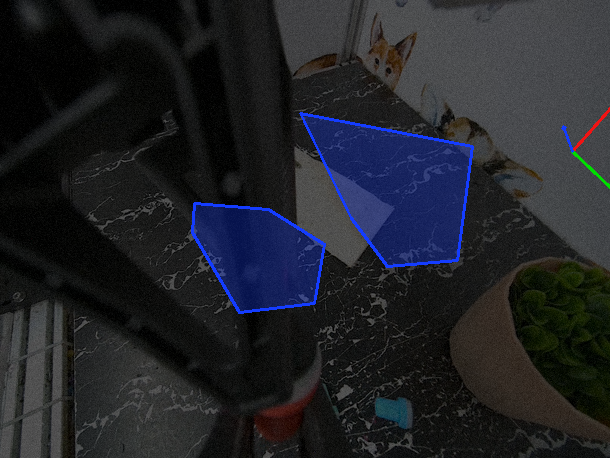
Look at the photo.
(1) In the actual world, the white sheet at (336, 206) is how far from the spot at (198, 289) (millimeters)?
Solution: approx 245 mm
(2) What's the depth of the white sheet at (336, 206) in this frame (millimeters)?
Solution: Looks like 428 mm.
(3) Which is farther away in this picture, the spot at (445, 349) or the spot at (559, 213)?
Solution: the spot at (559, 213)
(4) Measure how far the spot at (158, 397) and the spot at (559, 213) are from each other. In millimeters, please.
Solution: They're about 645 mm apart.
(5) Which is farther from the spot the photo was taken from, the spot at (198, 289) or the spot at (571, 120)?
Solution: I think the spot at (571, 120).
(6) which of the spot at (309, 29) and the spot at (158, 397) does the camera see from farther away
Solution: The spot at (309, 29) lies farther out.
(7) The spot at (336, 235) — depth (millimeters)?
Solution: 403 mm or so.
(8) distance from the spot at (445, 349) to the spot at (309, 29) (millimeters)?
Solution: About 696 mm apart.
